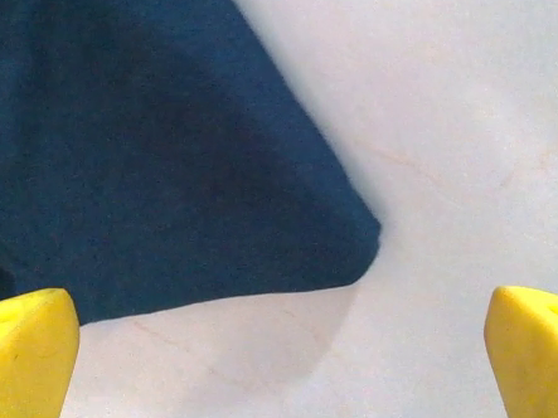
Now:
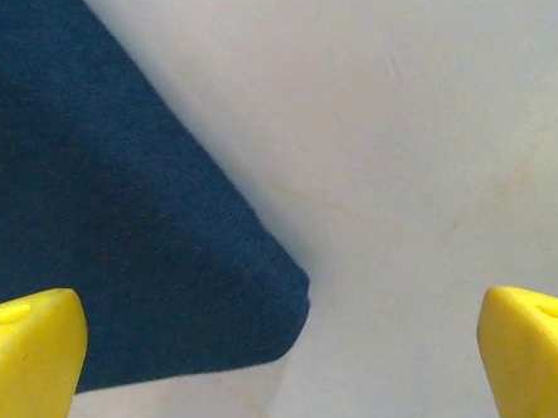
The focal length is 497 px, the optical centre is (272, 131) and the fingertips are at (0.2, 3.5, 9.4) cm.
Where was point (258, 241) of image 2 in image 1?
[344, 188]
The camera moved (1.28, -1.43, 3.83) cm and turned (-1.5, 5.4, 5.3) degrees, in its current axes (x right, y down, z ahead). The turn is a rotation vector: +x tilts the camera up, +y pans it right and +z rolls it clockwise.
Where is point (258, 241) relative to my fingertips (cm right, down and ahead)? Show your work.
In image 1: (344, 188)
Lens distortion: small
Corrected for the turn = (344, 188) rotated by (1.5, -5.4, -5.3) degrees = (301, 170)
Parallax in y = 170 − 241 = -71 px
Pixels from centre = 170 − 131 = 39 px
Depth = (focal length × move down − pixels from centre × move ahead) ÷ parallax = (497 × (-1.43) − 39 × 3.83) ÷ (-71) = (-710.71 − 149.37) ÷ (-71) = -860.08 ÷ (-71) = 12.1 cm
Right of the camera = (x − centre x) × depth ÷ focal length = (258 − 272) × 12.1 ÷ 497 = -0.3 cm
Down from the camera = (y − centre y) × depth ÷ focal length = (241 − 131) × 12.1 ÷ 497 = 2.7 cm
Offset = (right, down, depth) − fingertips = (-0.3, 2.7, 12.1) − (0.2, 3.5, 9.4) = (-0.5, -0.8, 2.7) cm
If I closed now, would that point be between the fingertips? no
